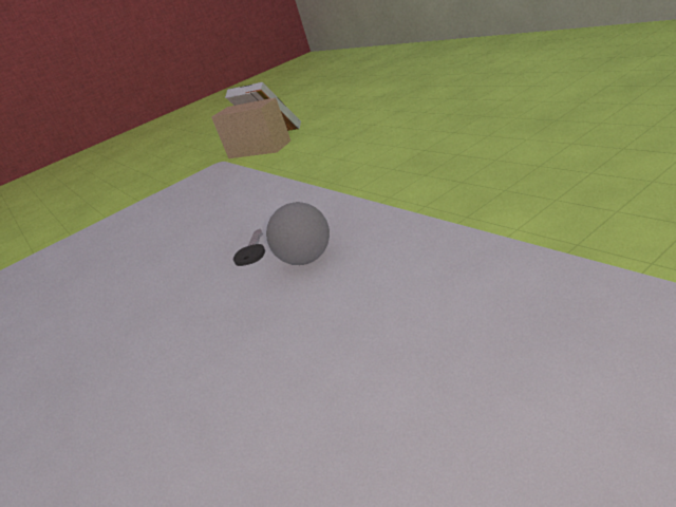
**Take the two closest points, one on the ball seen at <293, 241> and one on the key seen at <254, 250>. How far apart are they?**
0.023 metres

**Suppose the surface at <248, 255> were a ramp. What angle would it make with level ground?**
2°

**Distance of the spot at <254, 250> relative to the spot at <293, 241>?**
0.064 metres

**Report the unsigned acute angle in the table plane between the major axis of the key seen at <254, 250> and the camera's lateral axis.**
85°

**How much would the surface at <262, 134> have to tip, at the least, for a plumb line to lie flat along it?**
0°

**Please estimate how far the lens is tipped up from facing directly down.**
62°

